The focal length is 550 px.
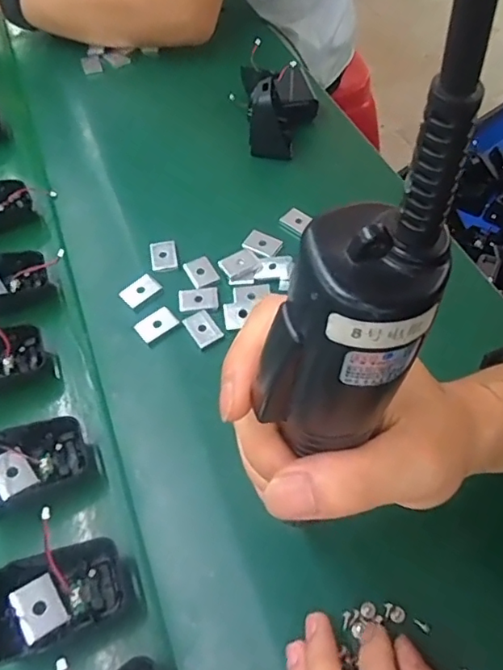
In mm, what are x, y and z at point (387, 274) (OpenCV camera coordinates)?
(32, -15, 125)

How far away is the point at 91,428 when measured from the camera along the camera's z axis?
1.257ft

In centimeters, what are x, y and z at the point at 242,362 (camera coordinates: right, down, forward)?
(-0.3, 0.8, 19.4)

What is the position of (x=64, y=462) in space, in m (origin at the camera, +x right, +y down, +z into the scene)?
(-0.115, 0.076, 0.365)

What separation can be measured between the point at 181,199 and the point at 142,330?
14.6 cm

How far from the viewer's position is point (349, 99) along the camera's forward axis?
0.979 m

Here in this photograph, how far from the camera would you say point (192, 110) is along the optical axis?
0.547 metres

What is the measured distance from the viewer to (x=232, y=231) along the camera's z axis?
1.505 ft

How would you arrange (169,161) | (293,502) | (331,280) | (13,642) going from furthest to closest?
1. (169,161)
2. (13,642)
3. (293,502)
4. (331,280)

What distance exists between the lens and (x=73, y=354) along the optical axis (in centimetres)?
41.7

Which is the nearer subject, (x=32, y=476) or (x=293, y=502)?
(x=293, y=502)

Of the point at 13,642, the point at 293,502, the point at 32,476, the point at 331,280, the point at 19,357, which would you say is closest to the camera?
the point at 331,280

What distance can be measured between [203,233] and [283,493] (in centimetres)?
31.2

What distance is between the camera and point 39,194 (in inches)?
19.21

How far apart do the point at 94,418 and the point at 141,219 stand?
0.184m

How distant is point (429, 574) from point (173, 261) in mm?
286

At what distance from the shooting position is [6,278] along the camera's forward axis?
1.449 ft

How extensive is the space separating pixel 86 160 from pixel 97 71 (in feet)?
0.479

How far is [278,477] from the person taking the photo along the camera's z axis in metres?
0.188

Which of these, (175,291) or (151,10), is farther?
(151,10)

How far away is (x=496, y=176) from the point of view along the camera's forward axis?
31.87 inches

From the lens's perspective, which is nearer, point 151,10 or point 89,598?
point 89,598
